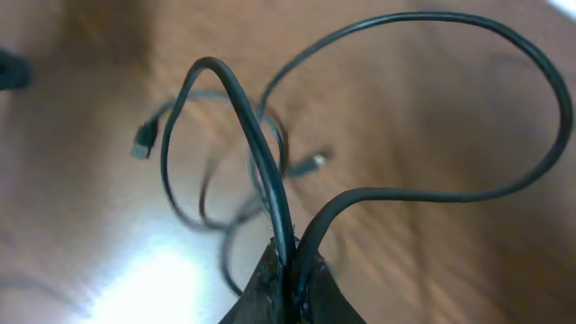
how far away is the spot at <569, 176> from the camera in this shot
Around 11.2 in.
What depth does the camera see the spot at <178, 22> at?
I'd say 11.7 in.
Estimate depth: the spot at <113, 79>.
Looks like 11.2 in.
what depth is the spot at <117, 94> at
11.1 in or so.
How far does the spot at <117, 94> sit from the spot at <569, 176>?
Looks like 17.7 in.
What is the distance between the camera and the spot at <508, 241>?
Roughly 10.7 in from the viewpoint.
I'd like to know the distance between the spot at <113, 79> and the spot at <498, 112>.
Roughly 15.2 in in a straight line.
